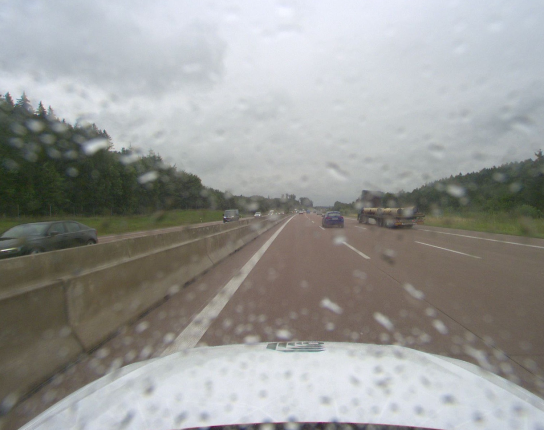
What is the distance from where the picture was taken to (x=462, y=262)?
9.90m

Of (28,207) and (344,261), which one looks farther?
(28,207)

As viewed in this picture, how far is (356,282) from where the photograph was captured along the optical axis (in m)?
7.42

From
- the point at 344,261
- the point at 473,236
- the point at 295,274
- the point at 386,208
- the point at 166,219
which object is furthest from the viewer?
the point at 166,219

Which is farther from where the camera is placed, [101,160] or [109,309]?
[101,160]

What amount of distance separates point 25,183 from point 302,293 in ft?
172

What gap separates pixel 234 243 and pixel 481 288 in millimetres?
9160

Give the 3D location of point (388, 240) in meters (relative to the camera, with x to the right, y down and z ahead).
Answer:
(6.01, 1.29, 17.61)

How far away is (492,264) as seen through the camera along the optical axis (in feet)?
30.7

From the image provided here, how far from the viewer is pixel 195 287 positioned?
7.27 meters

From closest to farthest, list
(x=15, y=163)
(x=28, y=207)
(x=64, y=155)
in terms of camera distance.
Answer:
(x=28, y=207) < (x=15, y=163) < (x=64, y=155)

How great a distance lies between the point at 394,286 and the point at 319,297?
1740 mm

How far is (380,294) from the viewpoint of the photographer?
20.8 ft

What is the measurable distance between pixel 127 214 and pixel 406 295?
71802 mm

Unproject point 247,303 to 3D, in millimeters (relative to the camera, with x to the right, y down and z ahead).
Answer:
(-381, 1462, 5964)

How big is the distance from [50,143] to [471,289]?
60.1m

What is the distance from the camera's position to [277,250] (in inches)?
545

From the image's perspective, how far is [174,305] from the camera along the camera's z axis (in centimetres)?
585

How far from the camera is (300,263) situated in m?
10.2

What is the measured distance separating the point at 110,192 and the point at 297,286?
64830mm

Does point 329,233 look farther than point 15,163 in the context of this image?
No

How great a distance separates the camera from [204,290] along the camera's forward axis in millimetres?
6961

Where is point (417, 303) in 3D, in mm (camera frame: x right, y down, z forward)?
(2392, 1422, 5618)
